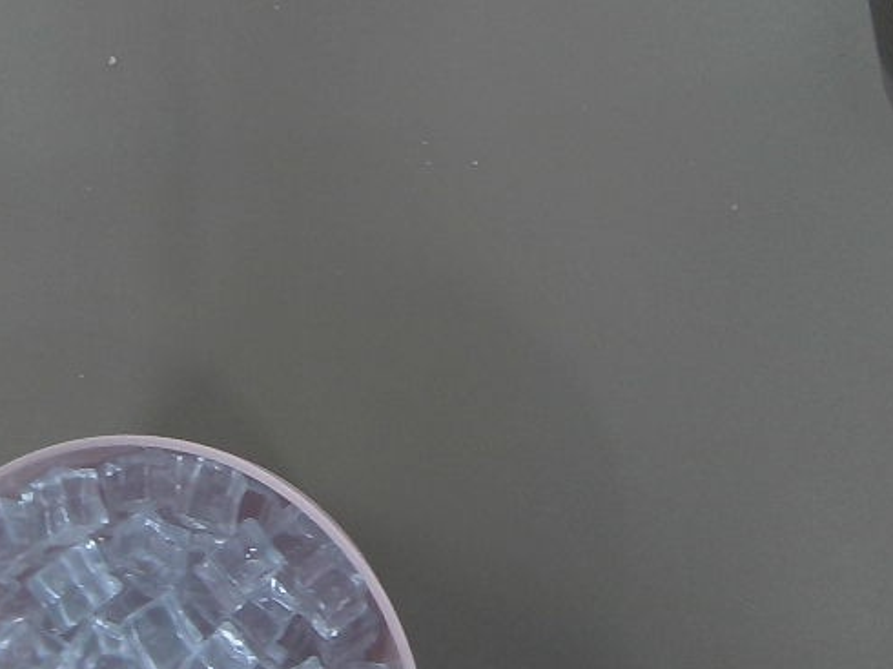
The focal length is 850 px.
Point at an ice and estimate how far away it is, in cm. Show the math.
Pixel: (75, 584)
Endpoints: (45, 606), (105, 561)
Size in pixels = √((105 − 45)² + (606 − 561)²) = 75 px
Physical size ≈ 2.7 cm
Distance = focal length × physical size ÷ size in pixels = 850 × 2.7 ÷ 75 = 30.6 cm
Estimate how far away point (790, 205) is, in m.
0.366
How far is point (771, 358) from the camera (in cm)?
36.1
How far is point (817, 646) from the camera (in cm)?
35.0
